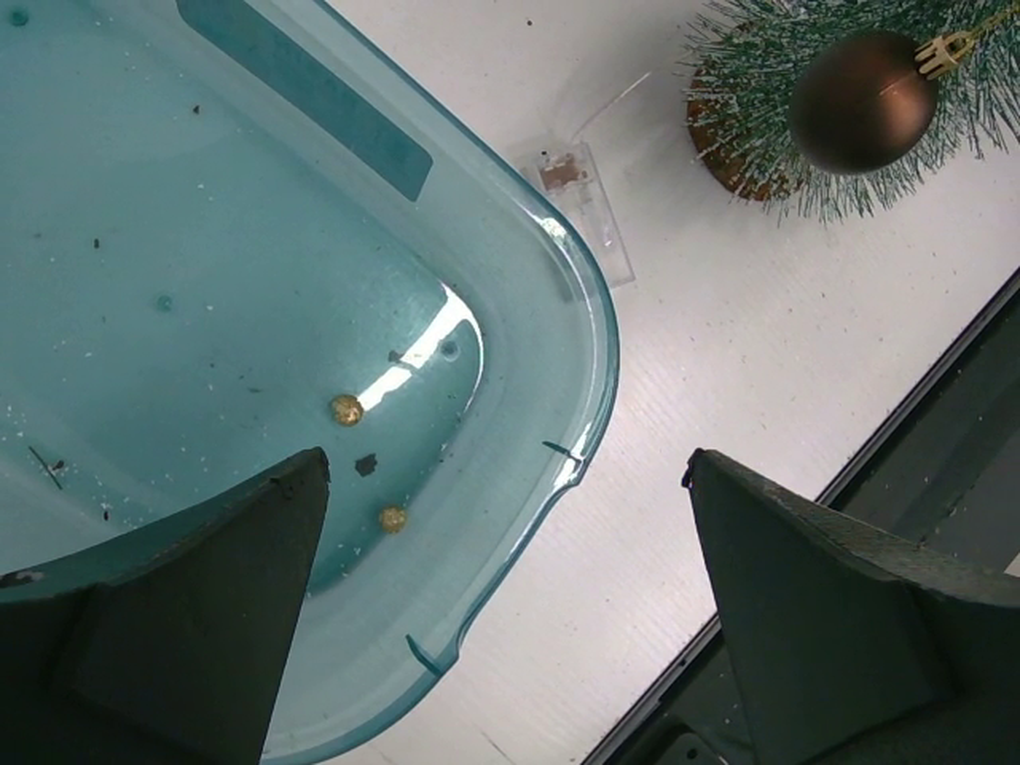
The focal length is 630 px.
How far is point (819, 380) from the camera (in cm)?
38.7
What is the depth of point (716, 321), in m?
0.366
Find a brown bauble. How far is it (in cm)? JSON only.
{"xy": [863, 104], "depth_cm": 20.6}
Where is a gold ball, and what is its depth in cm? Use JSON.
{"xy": [348, 410], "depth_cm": 30.6}
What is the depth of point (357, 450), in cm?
31.3
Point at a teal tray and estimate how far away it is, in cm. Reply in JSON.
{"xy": [252, 231], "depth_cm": 29.5}
